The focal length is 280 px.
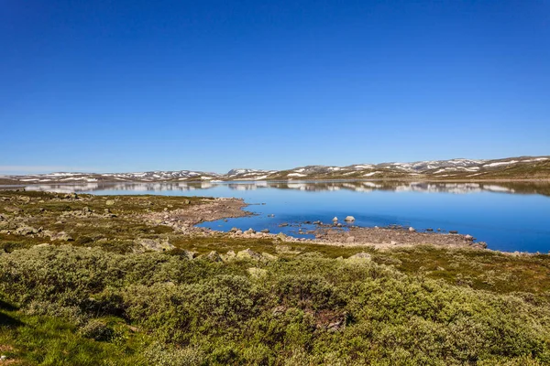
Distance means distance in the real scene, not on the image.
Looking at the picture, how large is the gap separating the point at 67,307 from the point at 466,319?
14.5 m

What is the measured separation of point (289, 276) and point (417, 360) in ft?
19.0

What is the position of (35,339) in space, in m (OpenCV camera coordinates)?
(-6.77, 4.44, 7.83)

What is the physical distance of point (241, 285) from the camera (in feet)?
40.7

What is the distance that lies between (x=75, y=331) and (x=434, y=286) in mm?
14254

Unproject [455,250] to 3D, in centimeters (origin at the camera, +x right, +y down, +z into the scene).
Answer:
(2499, 935, 3847)

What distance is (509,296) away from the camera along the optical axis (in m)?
13.1

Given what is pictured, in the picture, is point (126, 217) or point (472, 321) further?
point (126, 217)

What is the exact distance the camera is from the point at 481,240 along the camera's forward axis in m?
49.8

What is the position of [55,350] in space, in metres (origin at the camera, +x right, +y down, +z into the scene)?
(-5.86, 4.49, 7.41)

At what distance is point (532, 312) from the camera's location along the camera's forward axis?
1230 cm

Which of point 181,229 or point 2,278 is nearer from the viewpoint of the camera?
point 2,278

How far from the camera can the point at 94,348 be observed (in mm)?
8422

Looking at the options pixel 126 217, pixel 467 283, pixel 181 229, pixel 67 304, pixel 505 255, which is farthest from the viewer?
pixel 126 217

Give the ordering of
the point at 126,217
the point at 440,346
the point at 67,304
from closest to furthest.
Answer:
the point at 440,346 < the point at 67,304 < the point at 126,217

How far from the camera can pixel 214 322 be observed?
1055 centimetres

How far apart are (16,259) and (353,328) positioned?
1606 centimetres

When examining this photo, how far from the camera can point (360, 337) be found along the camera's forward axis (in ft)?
32.4

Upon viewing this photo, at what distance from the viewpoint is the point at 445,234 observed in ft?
176

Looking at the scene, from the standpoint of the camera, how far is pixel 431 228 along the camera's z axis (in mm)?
60812

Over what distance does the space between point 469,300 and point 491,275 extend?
64.0 feet

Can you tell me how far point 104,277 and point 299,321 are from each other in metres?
10.2

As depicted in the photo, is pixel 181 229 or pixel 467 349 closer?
pixel 467 349
